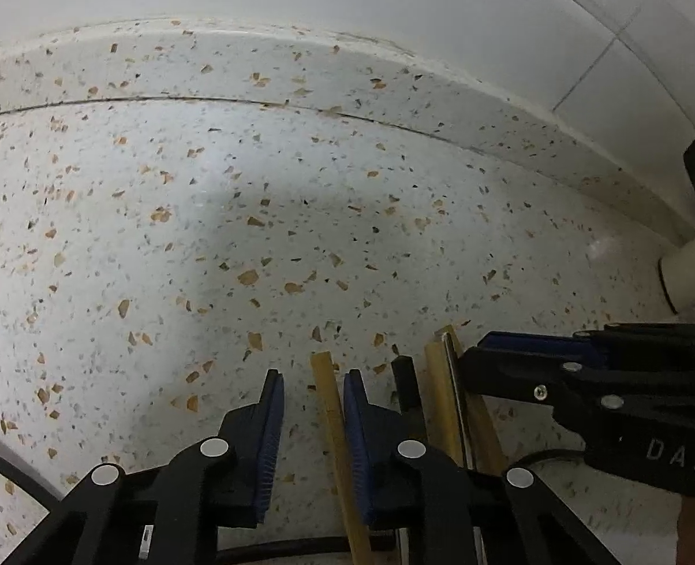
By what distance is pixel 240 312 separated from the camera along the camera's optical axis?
13.4cm

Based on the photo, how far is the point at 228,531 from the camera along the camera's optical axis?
0.331 feet

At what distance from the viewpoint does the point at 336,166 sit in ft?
0.576

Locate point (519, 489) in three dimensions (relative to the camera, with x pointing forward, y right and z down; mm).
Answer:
(64, 40, 45)

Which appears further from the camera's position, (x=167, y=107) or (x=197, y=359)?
(x=167, y=107)

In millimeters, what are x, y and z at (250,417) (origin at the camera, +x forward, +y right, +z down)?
(88, -25, 36)

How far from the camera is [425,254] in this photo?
171 mm

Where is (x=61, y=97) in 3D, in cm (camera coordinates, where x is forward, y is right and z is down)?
(13.8, -16.3, -11.4)

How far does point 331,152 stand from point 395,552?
18.9cm

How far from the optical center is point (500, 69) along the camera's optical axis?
0.170 m

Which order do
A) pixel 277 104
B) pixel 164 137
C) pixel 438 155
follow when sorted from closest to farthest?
pixel 164 137 < pixel 277 104 < pixel 438 155

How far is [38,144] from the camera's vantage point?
0.130 m

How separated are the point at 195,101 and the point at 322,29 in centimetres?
8.0

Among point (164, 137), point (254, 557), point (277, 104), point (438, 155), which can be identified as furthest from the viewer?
point (438, 155)

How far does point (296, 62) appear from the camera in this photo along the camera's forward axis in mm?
156

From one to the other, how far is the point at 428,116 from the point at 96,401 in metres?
0.221

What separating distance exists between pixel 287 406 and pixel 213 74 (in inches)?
6.54

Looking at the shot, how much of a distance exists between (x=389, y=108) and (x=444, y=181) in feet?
0.171

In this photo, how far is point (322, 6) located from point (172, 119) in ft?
0.321

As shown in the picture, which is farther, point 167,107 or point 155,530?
point 167,107

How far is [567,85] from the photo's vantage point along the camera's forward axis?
0.172 meters

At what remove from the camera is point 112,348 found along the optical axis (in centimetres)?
11.2

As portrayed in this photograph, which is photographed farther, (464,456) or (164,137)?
(164,137)
